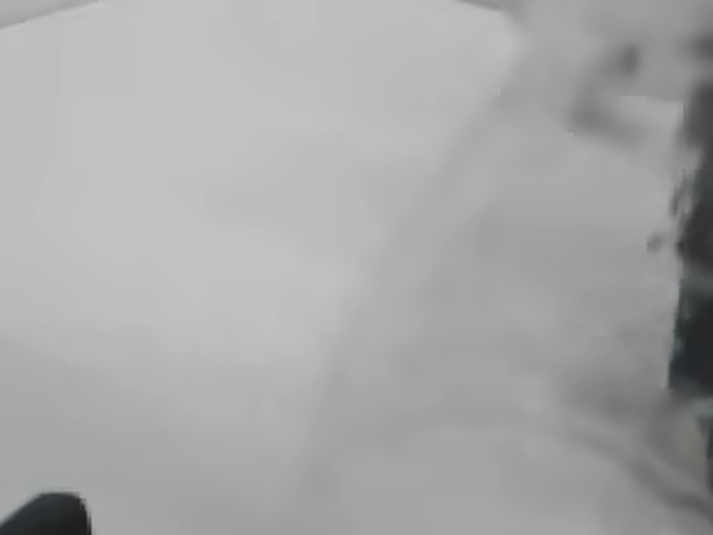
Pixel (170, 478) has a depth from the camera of 262mm.
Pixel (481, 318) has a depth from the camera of 333mm.
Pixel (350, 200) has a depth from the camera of 400mm.
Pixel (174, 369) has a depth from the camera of 301mm.
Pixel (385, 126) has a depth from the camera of 463mm.
